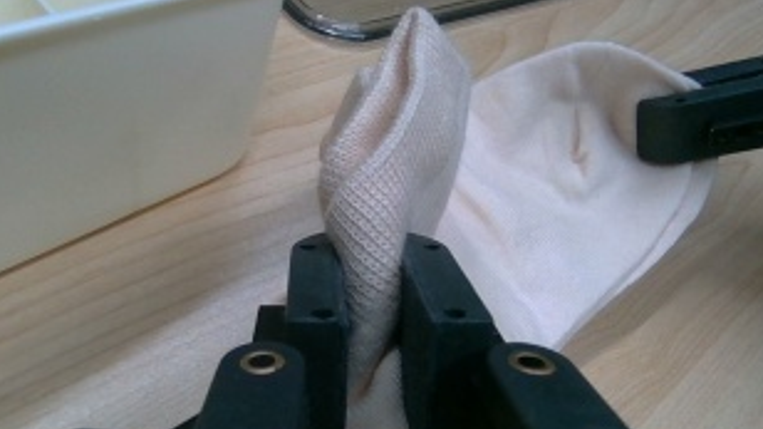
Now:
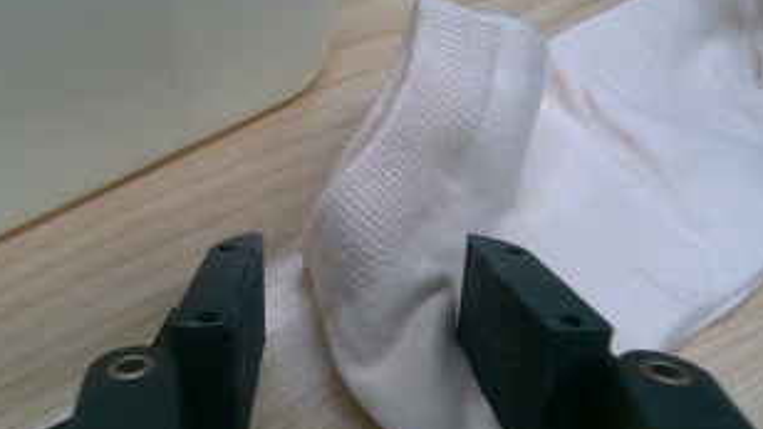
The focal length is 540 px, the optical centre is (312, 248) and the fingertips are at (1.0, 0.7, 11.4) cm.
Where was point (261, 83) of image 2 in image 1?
[198, 163]
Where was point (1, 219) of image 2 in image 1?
out of view
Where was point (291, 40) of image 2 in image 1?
[223, 134]
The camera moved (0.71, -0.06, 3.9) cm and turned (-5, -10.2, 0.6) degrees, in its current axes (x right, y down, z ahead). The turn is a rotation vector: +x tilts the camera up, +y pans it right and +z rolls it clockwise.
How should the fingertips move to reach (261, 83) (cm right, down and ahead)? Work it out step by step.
Same point in image 1: (198, 163)
Lens distortion: small
With the camera's turn undone = (198, 163) rotated by (5, 10.2, -0.6) degrees = (294, 117)
Disparity in y = 117 - 83 = 34 px
Pixels from centre = 117 - 248 = -131 px
Depth = (focal length × move down - pixels from centre × move ahead) / disparity = (540 × (-0.06) - (-131) × 3.9) / 34 = (-32.4 - (-510.9)) / 34 = 478.5 / 34 = 14.1 cm
Right of the camera = (x - centre x) × depth / focal length = (261 - 312) × 14.1 / 540 = -1.3 cm
Down from the camera = (y - centre y) × depth / focal length = (83 - 248) × 14.1 / 540 = -4.3 cm
From the fingertips = (right, down, depth) - fingertips = (-1.3, -4.3, 14.1) - (1.0, 0.7, 11.4) = (-2.3, -5.0, 2.7) cm
Between the fingers? no
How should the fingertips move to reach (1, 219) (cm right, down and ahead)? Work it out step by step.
Same point in image 1: out of view, so can't triangulate
Depth ≈ 11.7 cm
Right of the camera = (x - centre x) × depth / focal length = (1 - 312) × 11.7 / 540 = -6.7 cm
Down from the camera = (y - centre y) × depth / focal length = (219 - 248) × 11.7 / 540 = -0.6 cm
From the fingertips = (right, down, depth) - fingertips = (-6.7, -0.6, 11.7) - (1.0, 0.7, 11.4) = (-7.7, -1.3, 0.3) cm
Between the fingers? no
